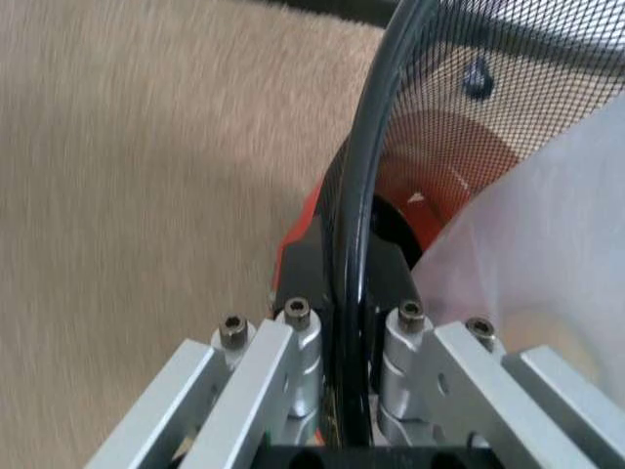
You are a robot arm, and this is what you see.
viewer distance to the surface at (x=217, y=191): 37.9 cm
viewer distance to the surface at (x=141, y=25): 36.4 cm
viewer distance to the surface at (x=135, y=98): 35.8 cm
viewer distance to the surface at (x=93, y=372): 33.1 cm
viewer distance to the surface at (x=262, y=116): 39.7 cm
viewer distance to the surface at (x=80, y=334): 33.0 cm
